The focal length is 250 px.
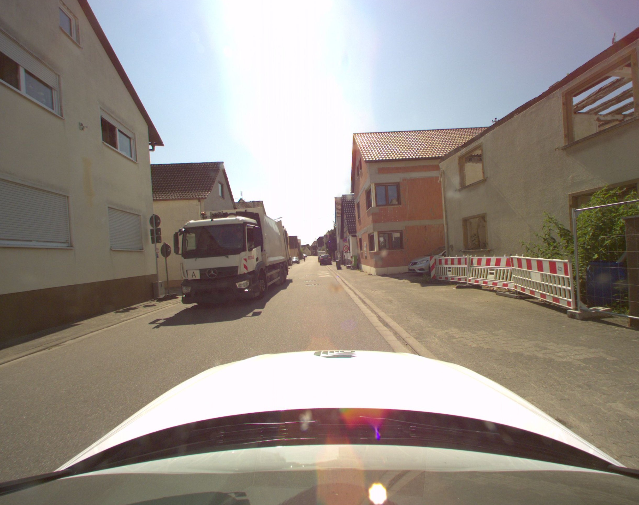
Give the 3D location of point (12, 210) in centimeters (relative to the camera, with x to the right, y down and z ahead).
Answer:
(-716, -98, 630)

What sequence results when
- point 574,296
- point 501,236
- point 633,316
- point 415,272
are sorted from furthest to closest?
point 415,272 → point 501,236 → point 574,296 → point 633,316

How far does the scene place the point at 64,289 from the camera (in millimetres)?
7410

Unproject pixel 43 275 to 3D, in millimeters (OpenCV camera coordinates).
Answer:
(-7030, 595, 6821)

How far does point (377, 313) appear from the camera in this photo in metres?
6.43

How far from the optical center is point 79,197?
26.7 feet

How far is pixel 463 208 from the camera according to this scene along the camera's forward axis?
33.3ft

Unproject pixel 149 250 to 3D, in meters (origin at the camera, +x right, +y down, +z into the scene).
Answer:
(-7.63, -0.08, 11.82)

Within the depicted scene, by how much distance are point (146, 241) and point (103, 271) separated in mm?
2925

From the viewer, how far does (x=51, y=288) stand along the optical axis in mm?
7066

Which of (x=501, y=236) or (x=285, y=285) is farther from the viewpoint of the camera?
(x=285, y=285)

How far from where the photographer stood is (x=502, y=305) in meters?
5.87

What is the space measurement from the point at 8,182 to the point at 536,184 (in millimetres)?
13419

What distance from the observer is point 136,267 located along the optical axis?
10.8 metres

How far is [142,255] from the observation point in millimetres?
11252

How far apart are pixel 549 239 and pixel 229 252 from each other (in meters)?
9.57

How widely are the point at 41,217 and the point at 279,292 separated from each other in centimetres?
731

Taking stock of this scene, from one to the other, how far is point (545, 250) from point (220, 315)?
29.6 ft

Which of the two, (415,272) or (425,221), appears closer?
(415,272)

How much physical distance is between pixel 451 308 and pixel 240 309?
231 inches

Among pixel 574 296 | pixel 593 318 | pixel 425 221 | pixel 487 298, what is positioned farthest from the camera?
pixel 425 221

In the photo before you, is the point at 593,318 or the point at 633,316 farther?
the point at 593,318

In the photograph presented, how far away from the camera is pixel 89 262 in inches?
328
